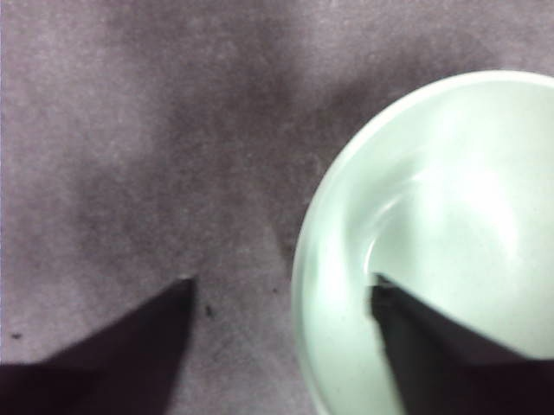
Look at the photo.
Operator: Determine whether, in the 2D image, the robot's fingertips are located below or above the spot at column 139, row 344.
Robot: above
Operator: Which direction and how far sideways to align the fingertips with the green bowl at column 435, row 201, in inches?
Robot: right 2.7 inches
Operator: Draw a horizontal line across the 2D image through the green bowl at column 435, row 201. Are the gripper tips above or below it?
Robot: below
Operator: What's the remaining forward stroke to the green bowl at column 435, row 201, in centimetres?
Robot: 5.1 centimetres
